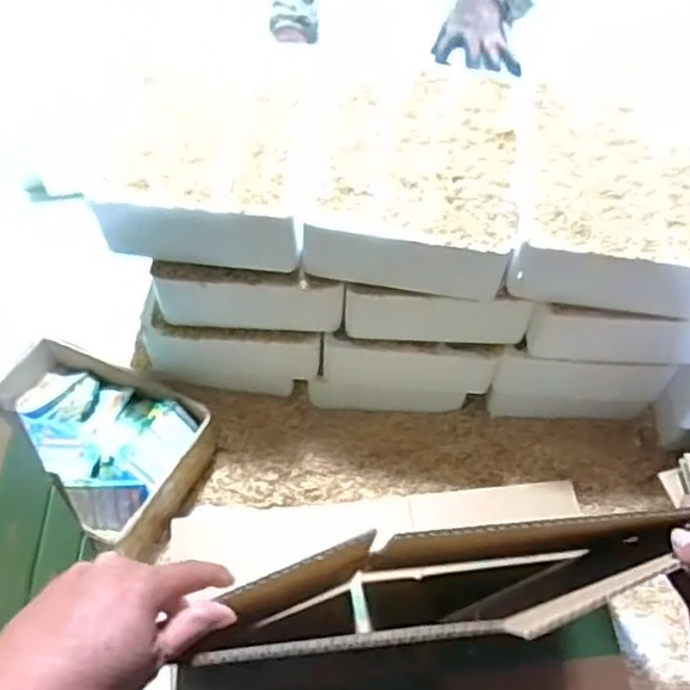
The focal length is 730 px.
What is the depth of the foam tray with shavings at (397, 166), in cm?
70.7
